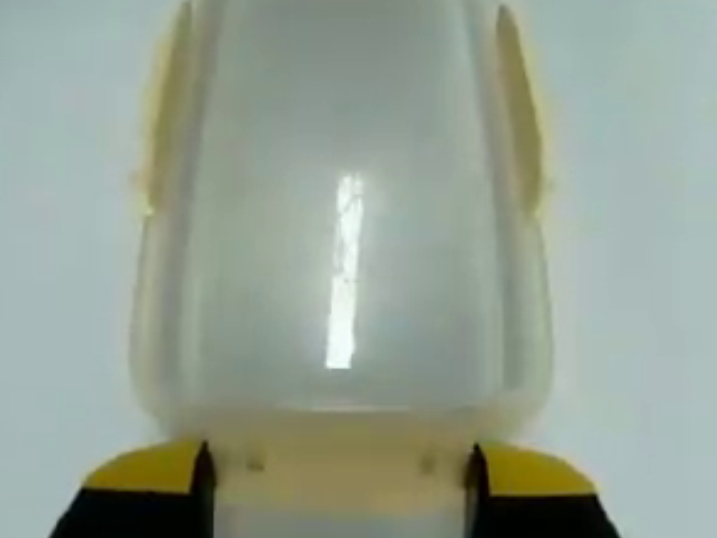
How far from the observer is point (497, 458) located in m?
0.102

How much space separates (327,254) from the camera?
12.9cm

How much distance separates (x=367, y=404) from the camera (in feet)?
0.393

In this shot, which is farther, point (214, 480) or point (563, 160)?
point (563, 160)

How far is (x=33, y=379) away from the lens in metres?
0.129

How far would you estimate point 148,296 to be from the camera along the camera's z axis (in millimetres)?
132

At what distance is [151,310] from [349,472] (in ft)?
0.217

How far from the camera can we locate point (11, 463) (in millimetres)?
121

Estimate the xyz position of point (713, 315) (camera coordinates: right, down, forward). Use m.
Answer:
(0.119, 0.020, 0.143)

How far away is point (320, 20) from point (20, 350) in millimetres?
139

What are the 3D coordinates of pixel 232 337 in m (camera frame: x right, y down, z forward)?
(-0.030, 0.017, 0.122)

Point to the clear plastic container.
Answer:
(337, 183)

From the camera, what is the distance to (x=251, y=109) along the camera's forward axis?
0.451 ft

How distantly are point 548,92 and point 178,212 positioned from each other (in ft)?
0.417

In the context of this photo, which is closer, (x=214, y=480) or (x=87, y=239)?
(x=214, y=480)

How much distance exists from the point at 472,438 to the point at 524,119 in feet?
0.293

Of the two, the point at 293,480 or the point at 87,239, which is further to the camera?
the point at 87,239

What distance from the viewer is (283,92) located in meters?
0.140
